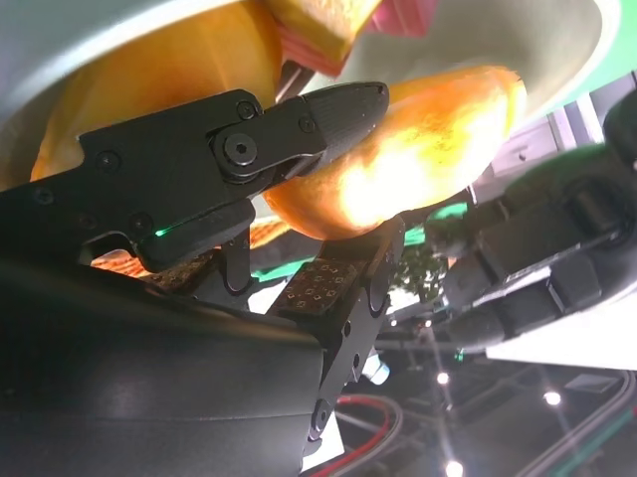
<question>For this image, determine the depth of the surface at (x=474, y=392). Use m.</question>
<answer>4.642 meters.</answer>
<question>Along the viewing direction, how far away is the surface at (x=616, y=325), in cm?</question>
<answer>189.0 centimeters.</answer>
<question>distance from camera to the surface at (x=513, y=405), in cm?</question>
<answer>393.7 centimeters.</answer>
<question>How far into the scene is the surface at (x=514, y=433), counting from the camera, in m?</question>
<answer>3.487 meters.</answer>
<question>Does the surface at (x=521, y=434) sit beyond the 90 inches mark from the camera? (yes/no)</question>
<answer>Yes.</answer>
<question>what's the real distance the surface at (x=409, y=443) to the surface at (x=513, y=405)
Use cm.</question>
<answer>114.8 centimeters.</answer>
